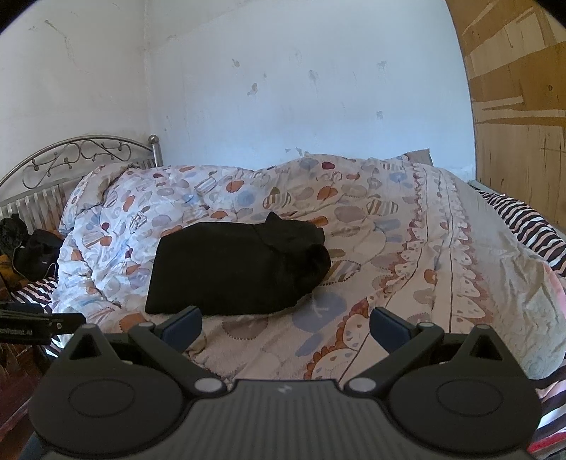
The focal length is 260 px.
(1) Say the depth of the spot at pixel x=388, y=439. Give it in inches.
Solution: It's 1.5 inches away.
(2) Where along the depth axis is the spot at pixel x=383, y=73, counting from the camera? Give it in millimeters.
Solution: It's about 1231 millimeters away.
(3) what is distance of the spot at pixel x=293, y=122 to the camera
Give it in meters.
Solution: It's roughly 1.527 meters from the lens.
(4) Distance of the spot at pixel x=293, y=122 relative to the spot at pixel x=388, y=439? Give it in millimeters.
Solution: 1698 millimeters
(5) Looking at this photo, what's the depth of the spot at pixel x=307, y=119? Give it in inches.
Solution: It's 58.8 inches away.
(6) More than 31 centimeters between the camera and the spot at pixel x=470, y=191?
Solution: yes
